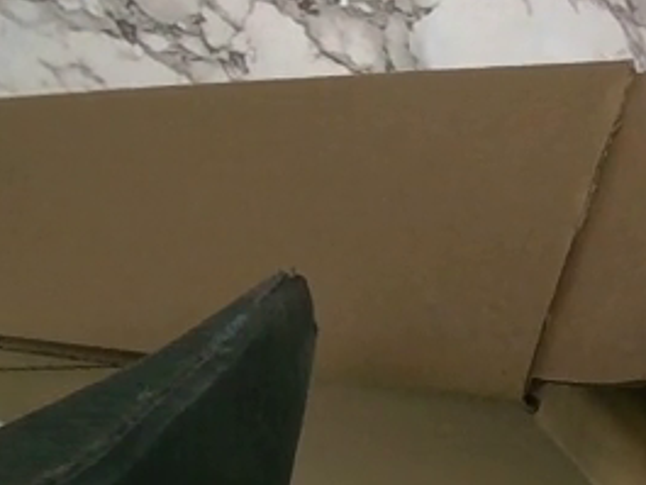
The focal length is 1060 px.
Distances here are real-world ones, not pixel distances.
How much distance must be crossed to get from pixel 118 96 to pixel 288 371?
11.6cm

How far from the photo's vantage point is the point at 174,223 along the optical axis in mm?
203

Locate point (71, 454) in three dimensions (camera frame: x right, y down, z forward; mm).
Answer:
(-19, 17, 92)

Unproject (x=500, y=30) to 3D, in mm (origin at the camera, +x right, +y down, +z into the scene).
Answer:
(78, -94, 459)

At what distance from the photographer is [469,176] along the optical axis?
0.17 metres

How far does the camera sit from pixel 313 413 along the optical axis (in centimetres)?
17.7

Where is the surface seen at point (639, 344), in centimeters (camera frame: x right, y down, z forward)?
(4.2, 1.4, 13.6)

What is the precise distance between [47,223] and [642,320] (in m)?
0.13

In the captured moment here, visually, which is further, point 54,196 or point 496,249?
point 54,196

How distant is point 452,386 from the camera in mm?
146

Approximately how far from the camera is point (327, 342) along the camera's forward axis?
0.16m

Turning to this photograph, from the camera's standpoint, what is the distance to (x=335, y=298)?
168 mm

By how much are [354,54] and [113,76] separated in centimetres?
10.3

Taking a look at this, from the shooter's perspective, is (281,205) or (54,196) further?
(54,196)

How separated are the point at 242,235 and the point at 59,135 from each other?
7.3cm

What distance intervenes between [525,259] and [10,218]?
12.5cm

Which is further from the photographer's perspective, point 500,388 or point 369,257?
point 369,257

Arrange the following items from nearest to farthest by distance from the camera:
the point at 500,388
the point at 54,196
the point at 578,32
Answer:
1. the point at 500,388
2. the point at 54,196
3. the point at 578,32

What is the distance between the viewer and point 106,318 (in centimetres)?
19.9

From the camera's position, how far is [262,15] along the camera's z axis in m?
0.35

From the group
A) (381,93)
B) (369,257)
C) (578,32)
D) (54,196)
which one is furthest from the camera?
(578,32)

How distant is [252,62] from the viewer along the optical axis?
0.35 metres

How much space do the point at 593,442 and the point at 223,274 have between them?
0.229ft
